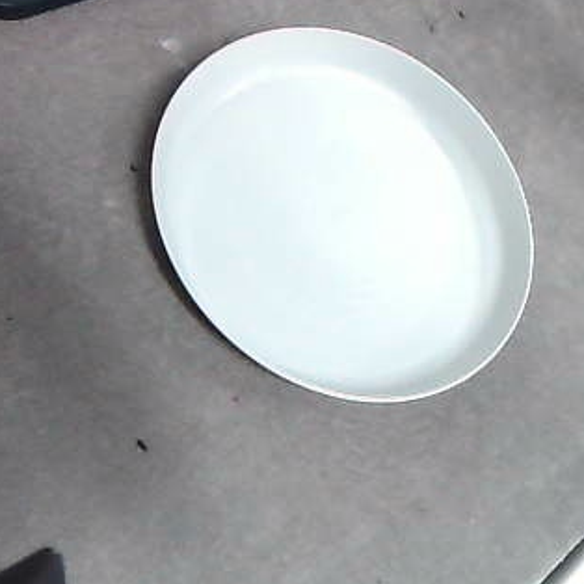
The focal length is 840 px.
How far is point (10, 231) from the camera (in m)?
0.340
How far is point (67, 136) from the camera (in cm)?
36.2
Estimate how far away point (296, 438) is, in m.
0.361
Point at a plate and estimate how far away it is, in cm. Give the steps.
Pixel: (341, 211)
Opposite edges: (169, 99), (514, 329)
Size in pixels = √((514 − 169)² + (329 − 99)²) = 415 px
Actual size ≈ 18.9 cm
Depth = focal length × actual size / size in pixels = 840 × 18.9 / 415 = 38.3 cm
